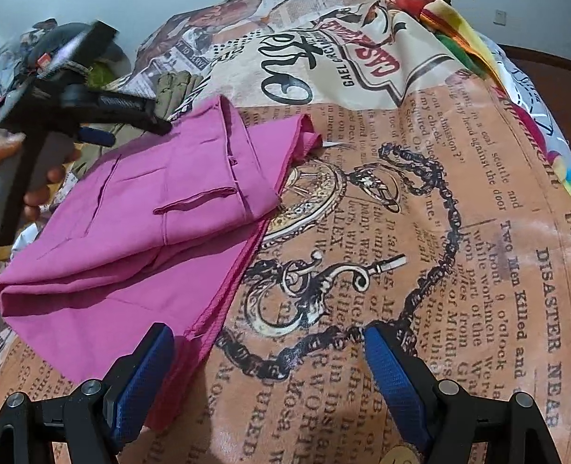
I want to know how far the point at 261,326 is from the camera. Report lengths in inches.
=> ~5.1 inches
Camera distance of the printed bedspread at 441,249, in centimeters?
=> ~17.8 centimeters
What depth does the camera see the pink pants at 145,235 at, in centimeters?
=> ~13.3 centimeters
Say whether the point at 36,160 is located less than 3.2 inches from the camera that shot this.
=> No
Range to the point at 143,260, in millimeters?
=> ~136 millimeters
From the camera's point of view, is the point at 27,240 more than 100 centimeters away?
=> No
